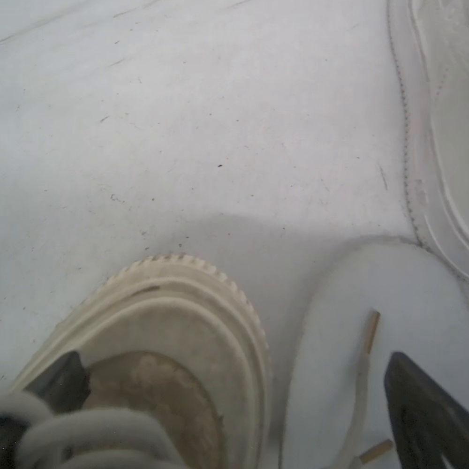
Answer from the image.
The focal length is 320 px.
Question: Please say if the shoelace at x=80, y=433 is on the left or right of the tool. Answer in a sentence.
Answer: To reach the shoelace at x=80, y=433, the hand has to go left.

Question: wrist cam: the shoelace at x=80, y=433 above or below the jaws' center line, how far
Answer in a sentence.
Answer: In the wrist view, the vertical jog that puts the tool tip in line with the shoelace at x=80, y=433 is 4 millimetres down.

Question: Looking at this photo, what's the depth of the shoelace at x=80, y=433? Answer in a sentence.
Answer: The range from the camera to the shoelace at x=80, y=433 is 84 millimetres.

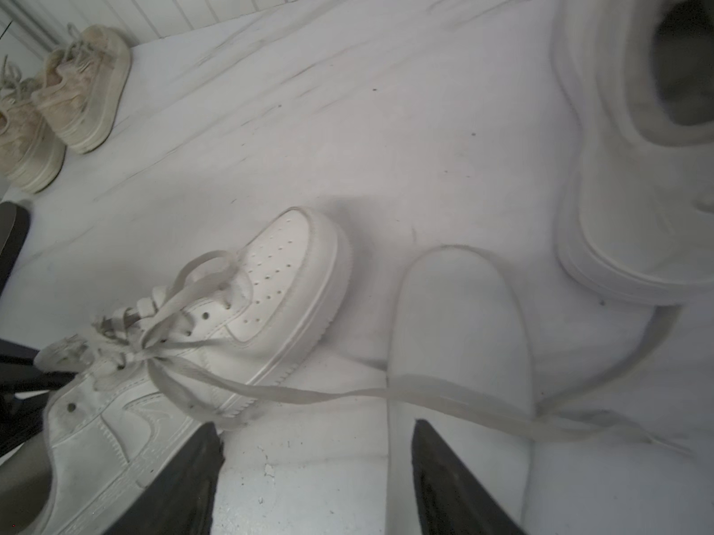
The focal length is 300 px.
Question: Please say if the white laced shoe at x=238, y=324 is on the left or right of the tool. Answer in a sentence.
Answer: To reach the white laced shoe at x=238, y=324, the hand has to go left.

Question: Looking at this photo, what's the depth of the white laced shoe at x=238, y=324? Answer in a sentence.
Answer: The range from the camera to the white laced shoe at x=238, y=324 is 183 millimetres.

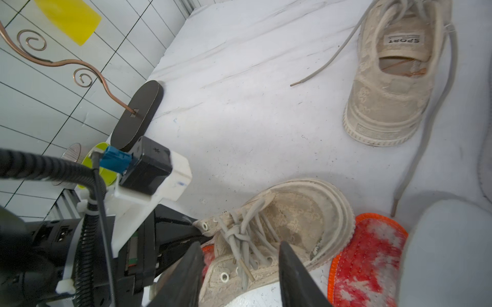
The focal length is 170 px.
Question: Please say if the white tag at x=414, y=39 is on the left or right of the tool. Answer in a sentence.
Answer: To reach the white tag at x=414, y=39, the hand has to go right.

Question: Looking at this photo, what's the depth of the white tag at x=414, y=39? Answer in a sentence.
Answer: The range from the camera to the white tag at x=414, y=39 is 196 millimetres.

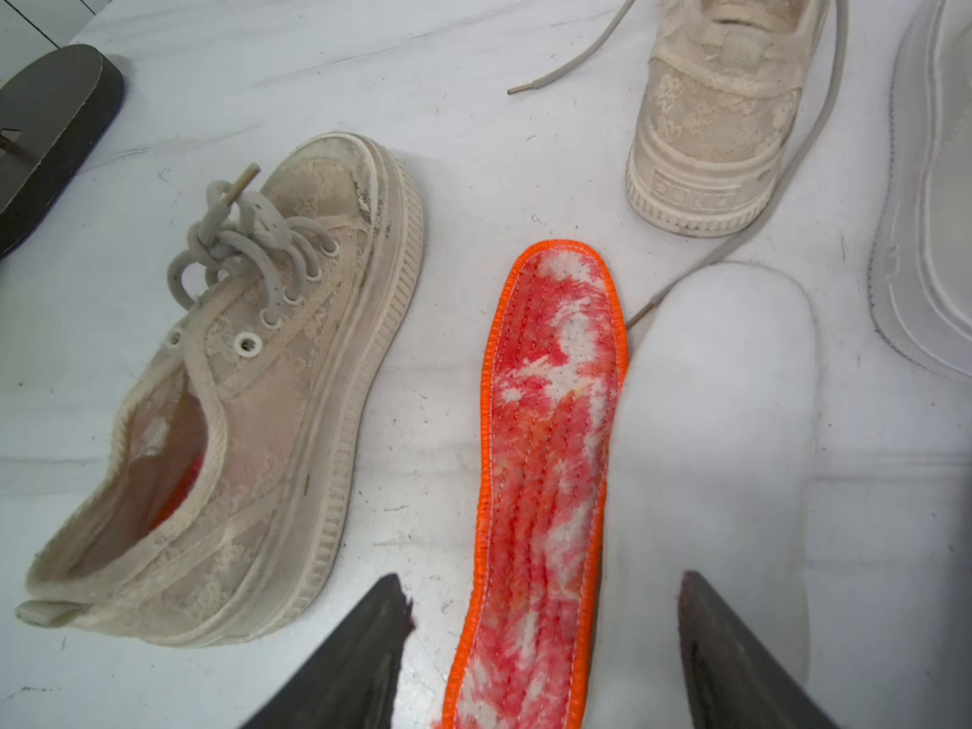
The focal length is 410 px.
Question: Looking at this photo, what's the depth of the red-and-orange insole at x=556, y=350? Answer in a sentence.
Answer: The range from the camera to the red-and-orange insole at x=556, y=350 is 206 millimetres.

